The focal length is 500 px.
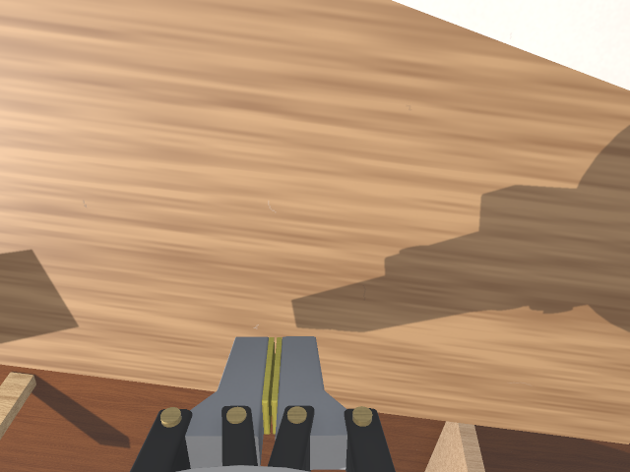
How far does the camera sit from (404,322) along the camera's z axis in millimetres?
152

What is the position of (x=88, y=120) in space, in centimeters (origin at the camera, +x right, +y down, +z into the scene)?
(-5.5, -2.8, 12.2)

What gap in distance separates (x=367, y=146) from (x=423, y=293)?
0.05 m

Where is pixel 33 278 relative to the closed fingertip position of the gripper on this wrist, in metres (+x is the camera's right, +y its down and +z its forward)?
(-0.074, -0.021, 0.005)

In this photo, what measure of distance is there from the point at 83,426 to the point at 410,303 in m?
1.61

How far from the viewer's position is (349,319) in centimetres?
15.3

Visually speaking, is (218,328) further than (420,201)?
Yes

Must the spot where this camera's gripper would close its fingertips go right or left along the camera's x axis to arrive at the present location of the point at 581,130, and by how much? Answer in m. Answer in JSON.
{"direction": "right", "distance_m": 0.073}

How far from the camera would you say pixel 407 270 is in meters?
0.14

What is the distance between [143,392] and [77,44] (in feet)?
4.64

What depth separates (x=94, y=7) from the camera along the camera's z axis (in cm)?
10.8

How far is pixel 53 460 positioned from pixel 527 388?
1.81m

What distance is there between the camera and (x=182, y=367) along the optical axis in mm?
170

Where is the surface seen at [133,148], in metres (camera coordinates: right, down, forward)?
(-0.045, -0.022, 0.126)

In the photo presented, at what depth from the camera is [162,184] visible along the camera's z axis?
131 millimetres

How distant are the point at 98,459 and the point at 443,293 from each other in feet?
5.71

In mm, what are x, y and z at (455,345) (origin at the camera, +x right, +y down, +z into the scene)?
(44, 34, 156)

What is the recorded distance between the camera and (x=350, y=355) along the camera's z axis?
16.2 centimetres

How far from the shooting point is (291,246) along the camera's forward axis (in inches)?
5.48

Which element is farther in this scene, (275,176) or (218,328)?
(218,328)

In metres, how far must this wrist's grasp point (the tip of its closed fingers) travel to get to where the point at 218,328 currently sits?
0.02

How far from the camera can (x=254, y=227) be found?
137mm

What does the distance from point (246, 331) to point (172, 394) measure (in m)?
1.33

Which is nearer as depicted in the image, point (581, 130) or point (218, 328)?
point (581, 130)
